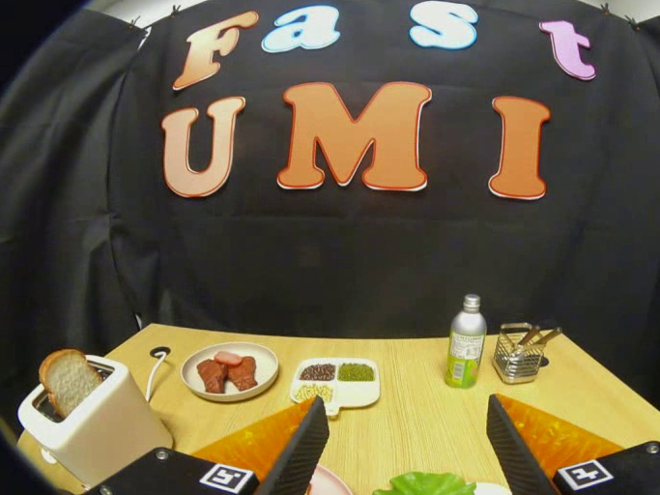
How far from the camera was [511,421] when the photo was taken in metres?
0.093

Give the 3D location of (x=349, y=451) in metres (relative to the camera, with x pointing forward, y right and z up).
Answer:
(0.352, 0.007, -0.318)

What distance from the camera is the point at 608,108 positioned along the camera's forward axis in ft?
1.840

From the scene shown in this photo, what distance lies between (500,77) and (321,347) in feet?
2.908

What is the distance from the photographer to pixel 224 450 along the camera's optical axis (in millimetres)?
89

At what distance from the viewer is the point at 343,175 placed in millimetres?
745

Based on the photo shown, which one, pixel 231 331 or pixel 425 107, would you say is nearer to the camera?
pixel 425 107

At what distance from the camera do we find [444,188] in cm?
70.8

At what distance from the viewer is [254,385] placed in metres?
0.510

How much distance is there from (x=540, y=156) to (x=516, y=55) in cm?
34.9

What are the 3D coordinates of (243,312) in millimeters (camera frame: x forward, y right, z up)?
(891, -262, -210)

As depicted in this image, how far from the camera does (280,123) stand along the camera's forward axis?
756 millimetres

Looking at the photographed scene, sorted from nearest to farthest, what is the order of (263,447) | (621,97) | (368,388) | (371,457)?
(263,447) < (371,457) < (368,388) < (621,97)

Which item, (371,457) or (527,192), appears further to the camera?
(527,192)

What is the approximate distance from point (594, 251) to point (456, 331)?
1.861 feet

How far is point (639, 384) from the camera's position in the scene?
572 millimetres

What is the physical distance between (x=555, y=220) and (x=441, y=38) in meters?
0.650

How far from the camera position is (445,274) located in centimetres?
74.5

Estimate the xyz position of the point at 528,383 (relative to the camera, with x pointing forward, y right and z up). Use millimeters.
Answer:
(449, 354, -290)

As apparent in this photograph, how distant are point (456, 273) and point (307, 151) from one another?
509 mm

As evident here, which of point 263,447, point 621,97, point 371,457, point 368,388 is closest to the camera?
point 263,447

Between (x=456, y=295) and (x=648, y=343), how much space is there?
0.737 m
